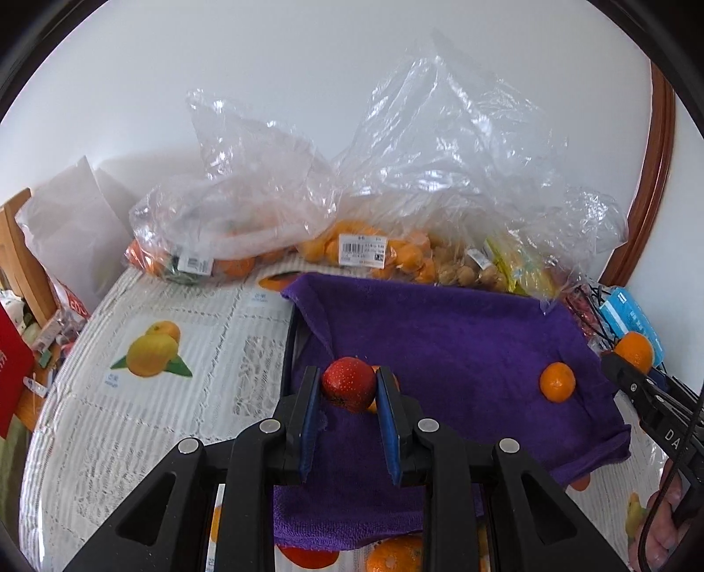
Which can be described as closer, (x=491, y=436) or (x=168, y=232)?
(x=491, y=436)

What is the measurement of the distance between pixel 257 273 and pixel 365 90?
0.28 metres

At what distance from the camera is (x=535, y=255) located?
0.787ft

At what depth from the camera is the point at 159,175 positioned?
32.8cm

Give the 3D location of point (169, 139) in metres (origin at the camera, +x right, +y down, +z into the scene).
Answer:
(-0.276, -0.258, 0.293)

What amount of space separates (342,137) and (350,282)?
0.22 meters

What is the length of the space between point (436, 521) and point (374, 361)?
7.15 inches

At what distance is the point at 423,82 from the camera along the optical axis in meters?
0.14

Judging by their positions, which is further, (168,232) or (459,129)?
(168,232)

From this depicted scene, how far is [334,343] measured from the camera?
23.0cm

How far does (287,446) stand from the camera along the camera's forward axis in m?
0.07

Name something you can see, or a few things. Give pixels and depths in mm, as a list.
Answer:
- red strawberry [348,383]: 106 mm
- small orange [558,382]: 194 mm
- purple towel [440,334]: 259 mm

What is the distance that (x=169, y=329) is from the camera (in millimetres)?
217

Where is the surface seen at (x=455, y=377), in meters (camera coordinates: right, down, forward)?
(0.096, 0.064, 0.221)

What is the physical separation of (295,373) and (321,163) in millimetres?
153

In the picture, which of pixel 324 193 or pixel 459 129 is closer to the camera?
pixel 459 129

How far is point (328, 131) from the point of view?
0.32 m

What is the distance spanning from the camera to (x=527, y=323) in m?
0.28
